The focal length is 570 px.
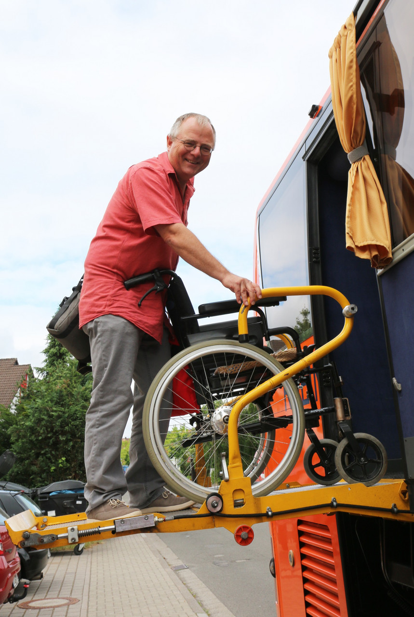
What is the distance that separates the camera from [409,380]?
80.5 inches

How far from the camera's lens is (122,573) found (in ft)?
36.8

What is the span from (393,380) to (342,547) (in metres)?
1.08

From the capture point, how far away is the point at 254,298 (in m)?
2.41

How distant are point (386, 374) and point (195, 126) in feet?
5.80

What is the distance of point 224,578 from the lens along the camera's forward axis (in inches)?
396

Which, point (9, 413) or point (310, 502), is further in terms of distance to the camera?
point (9, 413)

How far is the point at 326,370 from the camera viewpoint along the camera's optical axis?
2574 mm

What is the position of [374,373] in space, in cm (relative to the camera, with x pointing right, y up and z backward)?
(97, -38, -333)

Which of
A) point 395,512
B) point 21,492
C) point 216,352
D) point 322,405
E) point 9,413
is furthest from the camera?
point 9,413

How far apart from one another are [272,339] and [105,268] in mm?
1542

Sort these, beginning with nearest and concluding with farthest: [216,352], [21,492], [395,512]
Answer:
[395,512], [216,352], [21,492]

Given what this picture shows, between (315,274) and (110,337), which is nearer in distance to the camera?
(110,337)

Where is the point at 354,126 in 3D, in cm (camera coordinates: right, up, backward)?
(60, 73, -232)

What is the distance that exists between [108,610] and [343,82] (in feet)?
26.4

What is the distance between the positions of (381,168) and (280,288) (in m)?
0.63

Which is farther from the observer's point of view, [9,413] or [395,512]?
[9,413]

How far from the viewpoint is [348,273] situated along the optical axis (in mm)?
3465

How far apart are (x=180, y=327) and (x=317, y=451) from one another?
0.83 m

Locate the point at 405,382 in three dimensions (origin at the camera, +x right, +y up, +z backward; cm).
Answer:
(72, -27, -207)

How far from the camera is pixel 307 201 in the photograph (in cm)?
343

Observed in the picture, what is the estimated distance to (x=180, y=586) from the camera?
31.0 feet

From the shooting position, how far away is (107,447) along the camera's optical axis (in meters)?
2.42
